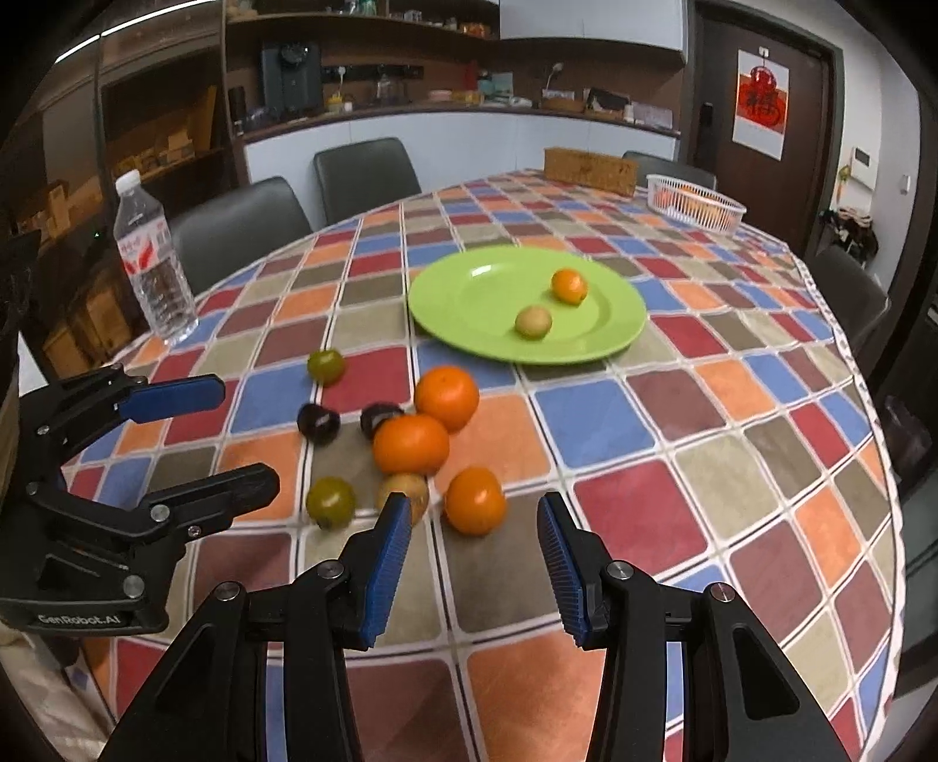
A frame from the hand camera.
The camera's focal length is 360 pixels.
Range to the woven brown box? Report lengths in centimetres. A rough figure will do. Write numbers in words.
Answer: Eighty centimetres
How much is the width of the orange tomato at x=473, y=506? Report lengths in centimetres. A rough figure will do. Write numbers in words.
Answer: Three centimetres
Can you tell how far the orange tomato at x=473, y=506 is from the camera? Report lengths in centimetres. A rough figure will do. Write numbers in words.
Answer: Sixteen centimetres
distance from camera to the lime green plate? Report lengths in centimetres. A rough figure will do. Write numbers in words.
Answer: Thirty-three centimetres
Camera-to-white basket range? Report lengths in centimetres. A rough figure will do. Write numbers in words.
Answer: Sixty-two centimetres
